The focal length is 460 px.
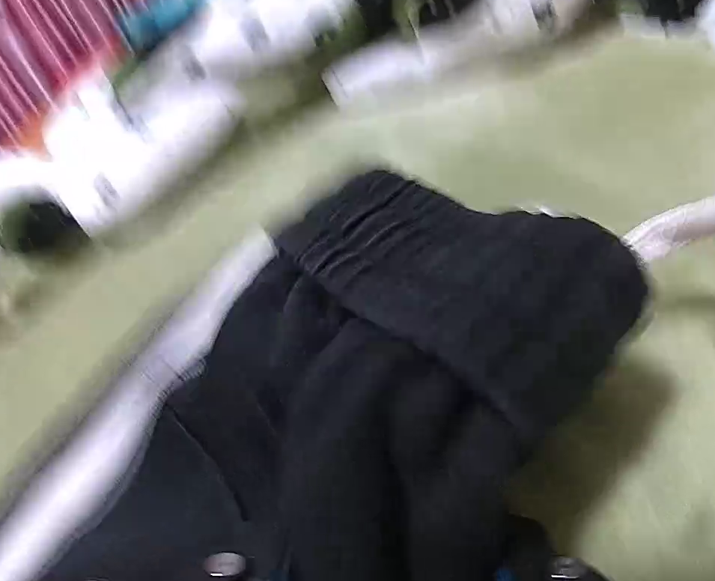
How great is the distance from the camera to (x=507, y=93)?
1.129 ft

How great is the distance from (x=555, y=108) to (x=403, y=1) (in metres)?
0.234

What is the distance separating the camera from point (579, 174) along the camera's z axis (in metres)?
0.216

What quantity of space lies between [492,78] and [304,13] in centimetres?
23.6

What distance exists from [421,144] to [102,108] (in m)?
0.526

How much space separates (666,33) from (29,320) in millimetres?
912

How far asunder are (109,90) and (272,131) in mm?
288

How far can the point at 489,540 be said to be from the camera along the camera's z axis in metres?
0.086

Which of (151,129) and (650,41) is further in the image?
(151,129)

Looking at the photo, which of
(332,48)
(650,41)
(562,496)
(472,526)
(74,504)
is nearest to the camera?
(472,526)

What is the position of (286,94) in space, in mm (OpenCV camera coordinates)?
(-89, -241, 527)

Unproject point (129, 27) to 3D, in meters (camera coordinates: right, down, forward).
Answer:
(-0.448, -0.527, 0.715)

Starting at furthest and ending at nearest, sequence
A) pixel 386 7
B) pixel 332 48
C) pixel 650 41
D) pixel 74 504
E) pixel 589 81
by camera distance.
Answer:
pixel 332 48 > pixel 386 7 > pixel 650 41 > pixel 589 81 > pixel 74 504

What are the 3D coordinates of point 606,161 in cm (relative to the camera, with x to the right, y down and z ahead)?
(12.9, -7.3, 21.3)

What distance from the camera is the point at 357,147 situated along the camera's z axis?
385 mm

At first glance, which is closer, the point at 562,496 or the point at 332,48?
the point at 562,496

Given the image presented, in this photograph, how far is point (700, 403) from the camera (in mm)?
107

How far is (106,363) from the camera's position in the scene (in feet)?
1.080

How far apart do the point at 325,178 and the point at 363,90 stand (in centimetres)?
17.4

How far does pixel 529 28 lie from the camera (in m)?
0.371

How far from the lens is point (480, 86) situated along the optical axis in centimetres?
37.9

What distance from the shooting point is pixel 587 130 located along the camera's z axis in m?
0.246
